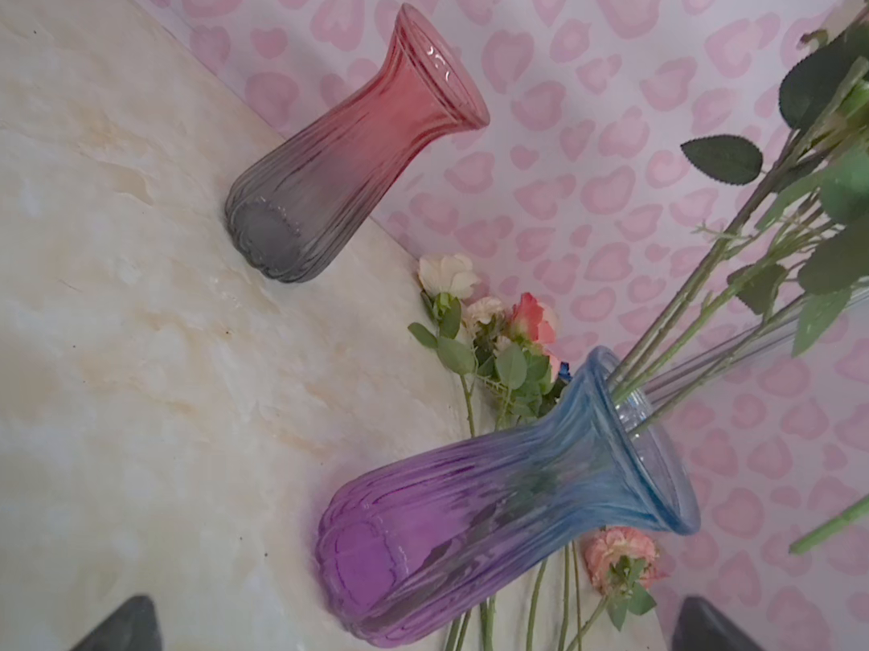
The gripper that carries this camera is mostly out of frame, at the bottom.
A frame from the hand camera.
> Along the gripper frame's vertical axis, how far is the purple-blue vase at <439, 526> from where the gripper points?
It's 15.6cm down in the gripper's frame.
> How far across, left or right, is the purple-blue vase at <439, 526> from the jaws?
Close to 2.0cm right.
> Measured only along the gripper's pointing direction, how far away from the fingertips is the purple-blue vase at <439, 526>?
It's 17.2cm.
